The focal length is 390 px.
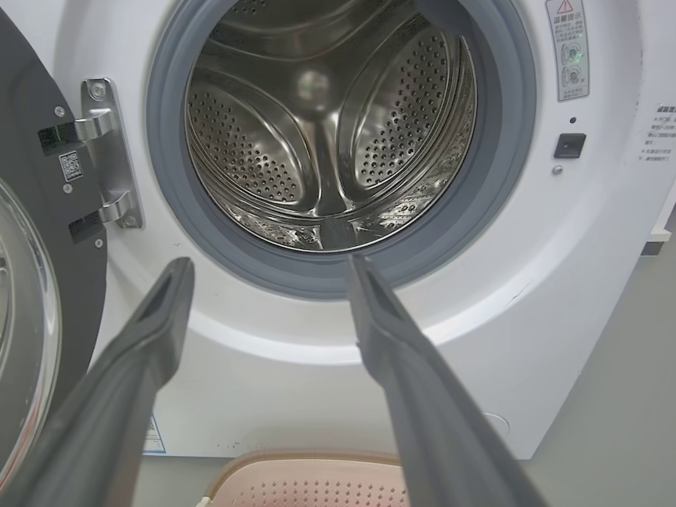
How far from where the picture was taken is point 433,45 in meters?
0.681

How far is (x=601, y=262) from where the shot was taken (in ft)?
1.380

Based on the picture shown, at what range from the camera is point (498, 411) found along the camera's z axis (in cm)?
53.7

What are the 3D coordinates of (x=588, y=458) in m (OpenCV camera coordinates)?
(0.382, 0.314, 0.644)

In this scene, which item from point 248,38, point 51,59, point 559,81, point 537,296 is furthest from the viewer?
point 248,38

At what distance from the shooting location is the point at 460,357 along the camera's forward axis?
18.69 inches

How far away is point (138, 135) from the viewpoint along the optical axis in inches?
12.85

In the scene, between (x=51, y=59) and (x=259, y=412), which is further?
(x=259, y=412)

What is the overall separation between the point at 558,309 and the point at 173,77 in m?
0.450

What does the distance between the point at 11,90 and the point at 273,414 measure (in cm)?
45.5

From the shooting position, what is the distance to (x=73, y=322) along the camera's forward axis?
0.972ft

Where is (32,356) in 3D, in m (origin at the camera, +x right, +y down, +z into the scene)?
(-0.185, 0.064, 0.208)

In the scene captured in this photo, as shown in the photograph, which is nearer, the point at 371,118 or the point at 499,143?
the point at 499,143

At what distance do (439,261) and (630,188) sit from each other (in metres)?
0.177

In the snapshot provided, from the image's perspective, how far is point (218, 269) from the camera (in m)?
0.408

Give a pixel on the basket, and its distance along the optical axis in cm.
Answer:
[311, 483], 46.6 cm

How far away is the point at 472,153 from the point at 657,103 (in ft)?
0.475

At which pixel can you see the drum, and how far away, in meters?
(327, 114), 0.716 meters

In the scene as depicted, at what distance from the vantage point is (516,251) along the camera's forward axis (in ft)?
1.403
